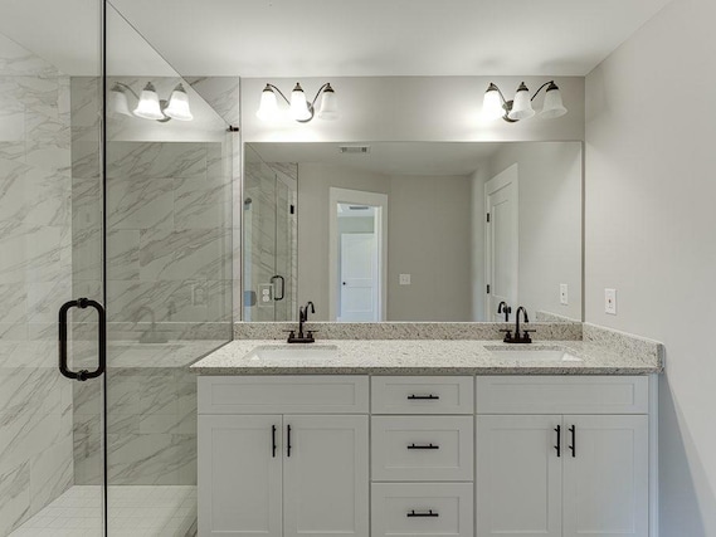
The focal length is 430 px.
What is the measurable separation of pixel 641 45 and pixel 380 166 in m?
1.28

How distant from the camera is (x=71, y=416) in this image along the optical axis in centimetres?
185

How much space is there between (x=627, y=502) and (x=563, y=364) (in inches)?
24.2

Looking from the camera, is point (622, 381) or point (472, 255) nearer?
point (622, 381)

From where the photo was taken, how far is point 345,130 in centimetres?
241

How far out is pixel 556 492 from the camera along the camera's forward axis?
183cm

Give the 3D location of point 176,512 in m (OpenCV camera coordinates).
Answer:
(-0.80, 1.07, 1.88)

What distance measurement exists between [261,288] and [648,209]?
1880mm

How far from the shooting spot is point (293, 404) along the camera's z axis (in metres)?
1.82

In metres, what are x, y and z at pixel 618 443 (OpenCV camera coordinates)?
(1.08, 0.73, 1.85)

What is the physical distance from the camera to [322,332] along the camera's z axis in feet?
7.90

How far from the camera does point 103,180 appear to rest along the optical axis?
1549 mm

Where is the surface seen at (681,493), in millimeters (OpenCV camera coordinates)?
(1261, 880, 1746)

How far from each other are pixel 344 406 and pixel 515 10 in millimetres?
1790

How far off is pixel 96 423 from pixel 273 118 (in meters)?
1.70

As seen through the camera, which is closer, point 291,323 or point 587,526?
point 587,526

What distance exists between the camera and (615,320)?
215cm

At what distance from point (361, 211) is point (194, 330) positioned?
1.09 metres

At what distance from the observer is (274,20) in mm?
1853

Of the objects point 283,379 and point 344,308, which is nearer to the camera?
point 283,379

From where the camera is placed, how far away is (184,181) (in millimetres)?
1934
